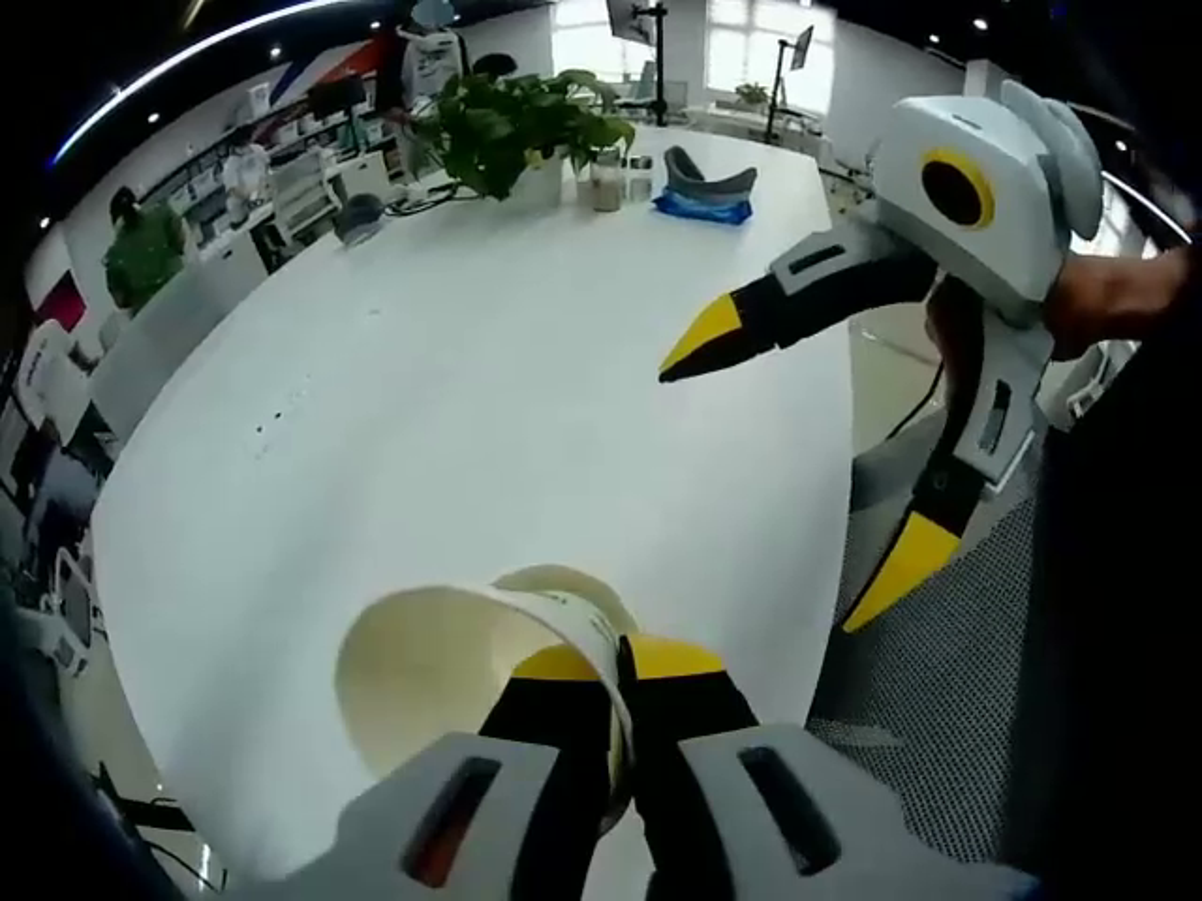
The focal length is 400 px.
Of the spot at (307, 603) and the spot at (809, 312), the spot at (307, 603) is lower.
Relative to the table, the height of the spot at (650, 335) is 0.0 cm.
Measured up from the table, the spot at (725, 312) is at 16.7 cm.
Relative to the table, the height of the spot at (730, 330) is 16.4 cm.
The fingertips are 13.5 cm off the table.
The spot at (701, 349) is 15.3 cm above the table.
